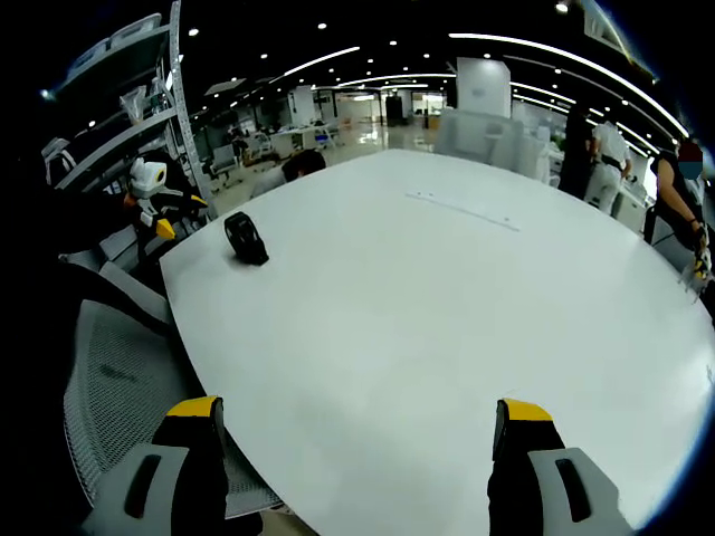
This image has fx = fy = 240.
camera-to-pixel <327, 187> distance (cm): 63.6
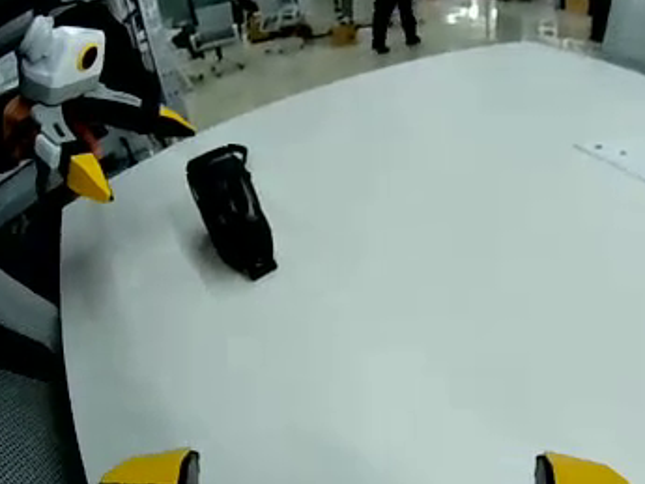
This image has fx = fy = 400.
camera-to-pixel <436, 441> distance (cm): 18.5
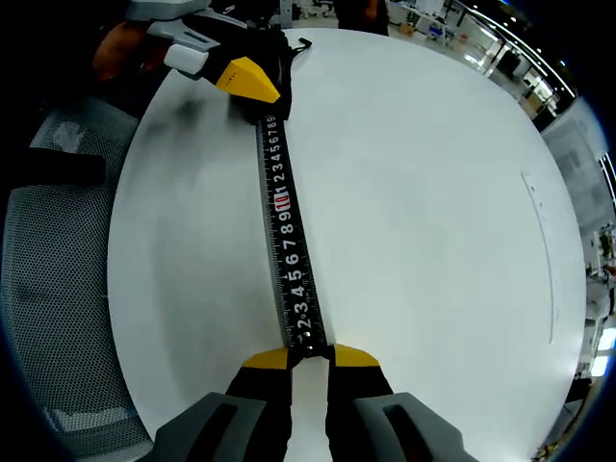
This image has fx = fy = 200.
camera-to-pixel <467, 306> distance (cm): 13.5
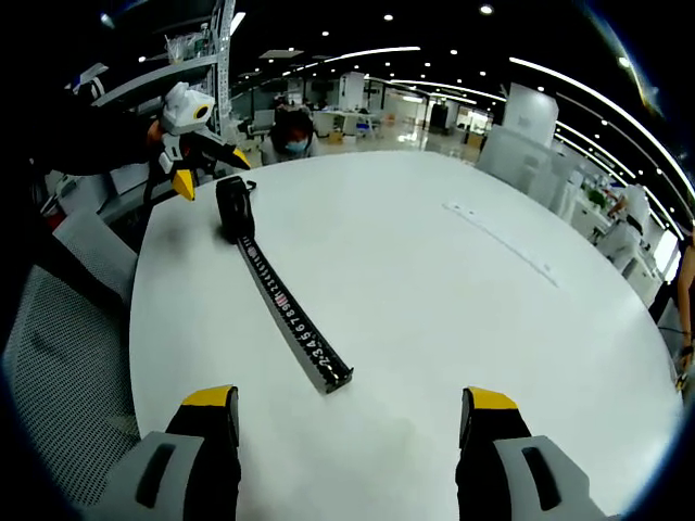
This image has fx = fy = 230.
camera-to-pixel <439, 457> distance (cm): 12.9
